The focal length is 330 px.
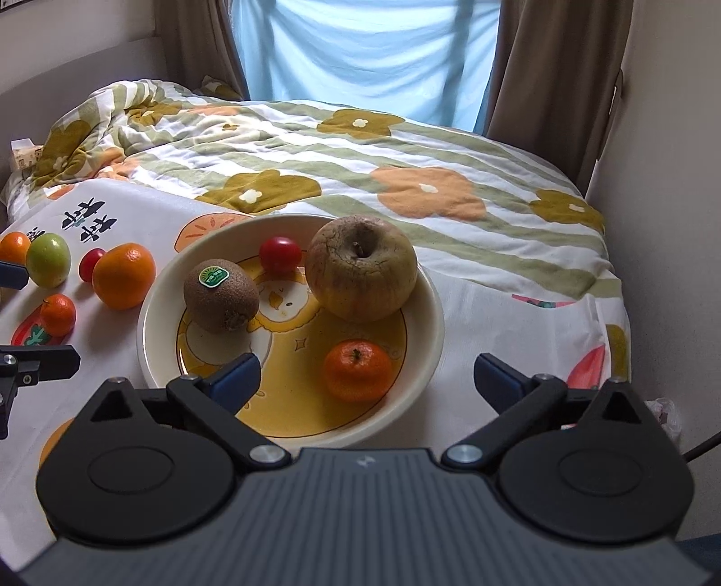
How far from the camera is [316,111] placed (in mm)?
1147

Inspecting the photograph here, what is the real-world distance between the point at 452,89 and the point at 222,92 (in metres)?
1.137

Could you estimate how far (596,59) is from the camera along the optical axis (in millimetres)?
824

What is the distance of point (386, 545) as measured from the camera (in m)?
0.036

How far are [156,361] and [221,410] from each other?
0.440 ft

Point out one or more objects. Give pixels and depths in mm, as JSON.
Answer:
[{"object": "bowl", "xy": [433, 316], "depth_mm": 210}]

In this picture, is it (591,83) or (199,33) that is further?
(199,33)

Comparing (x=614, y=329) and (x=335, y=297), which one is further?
(x=614, y=329)

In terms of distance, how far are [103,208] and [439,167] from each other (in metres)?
0.794

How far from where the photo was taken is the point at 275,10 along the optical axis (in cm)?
120.8

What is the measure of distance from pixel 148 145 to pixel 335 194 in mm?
765

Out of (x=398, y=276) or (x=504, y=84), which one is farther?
(x=504, y=84)

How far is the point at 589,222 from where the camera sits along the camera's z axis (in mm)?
718

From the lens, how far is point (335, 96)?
1.436 metres

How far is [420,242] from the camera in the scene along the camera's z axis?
2.065ft

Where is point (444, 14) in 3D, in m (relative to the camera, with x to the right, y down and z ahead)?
(0.338, -1.109, 1.070)

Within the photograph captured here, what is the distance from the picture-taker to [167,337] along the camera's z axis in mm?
197

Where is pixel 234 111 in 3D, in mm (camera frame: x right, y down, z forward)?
(-484, -620, 1082)
